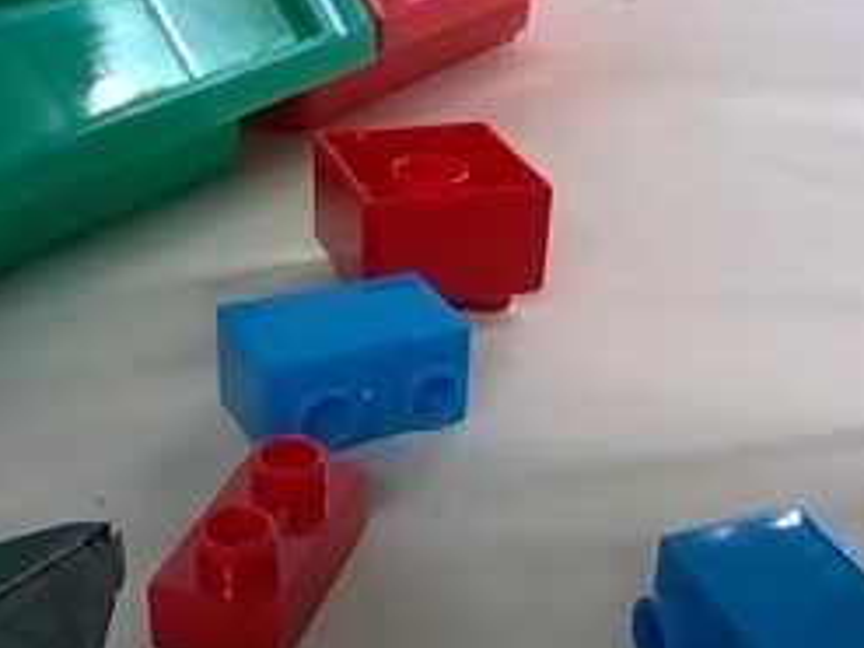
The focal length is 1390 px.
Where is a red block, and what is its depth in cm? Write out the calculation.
Position in the image: (243, 586)
Opposite edges: (198, 522), (324, 597)
Size in pixels = √((324 − 198)² + (597 − 522)²) = 147 px
True size ≈ 1.8 cm
Distance = focal length × true size ÷ size in pixels = 1390 × 1.8 ÷ 147 = 17.0 cm
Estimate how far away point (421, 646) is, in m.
0.166
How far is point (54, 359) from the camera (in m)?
0.219
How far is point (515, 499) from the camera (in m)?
0.193
